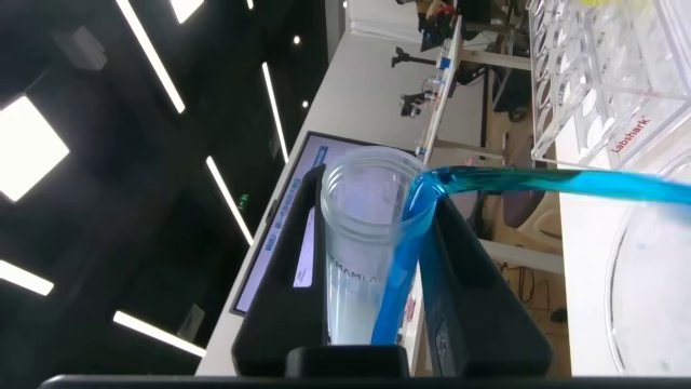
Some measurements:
**Question:** How much greater is the camera distance to the spot at pixel (41, 346) than to the spot at pixel (248, 298)? A rough figure will do. Reply in plain English.
**Answer:** Roughly 0.6 meters.

**Question:** Tell me the distance between the camera and the spot at pixel (542, 278). A rough figure will do. Reply in plain English.
**Answer:** Roughly 1.9 meters.

**Question:** Compute the depth of the spot at pixel (232, 106) in camera coordinates. A rough figure will do. Reply in plain English.
**Answer:** I'd estimate 5.0 meters.

**Question:** From the camera, how far is the spot at pixel (129, 117)? A rough figure will do. Reply in plain English.
**Answer:** The camera is 3.8 meters from the spot at pixel (129, 117).

**Question:** Please compute the straight-line distance between the spot at pixel (232, 106) and the spot at pixel (248, 298). A rough figure will do. Reply in plain English.
**Answer:** Roughly 3.2 meters.

**Question:** Estimate the true distance between the spot at pixel (136, 300) and the spot at pixel (542, 278). A rough figure will do. Reply in plain English.
**Answer:** Close to 4.4 meters.

**Question:** Could you estimate how far the spot at pixel (136, 300) is from the camera? A rough figure will do. Reply in plain English.
**Answer:** 4.2 meters.

**Question:** I'm wondering how far the spot at pixel (180, 68) is from the spot at pixel (129, 117). A rough figure will do. Reply in plain English.
**Answer:** About 0.9 meters.

